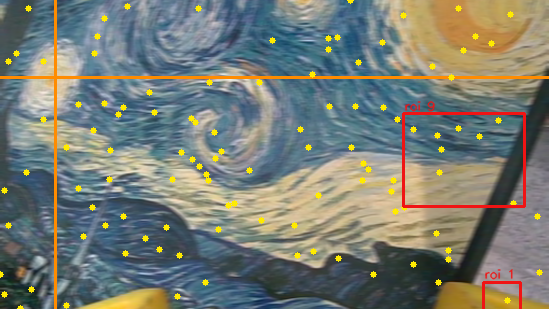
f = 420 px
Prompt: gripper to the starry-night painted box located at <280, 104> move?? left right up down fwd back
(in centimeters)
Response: 0.7 cm to the left / 3.3 cm up / 4.2 cm forward

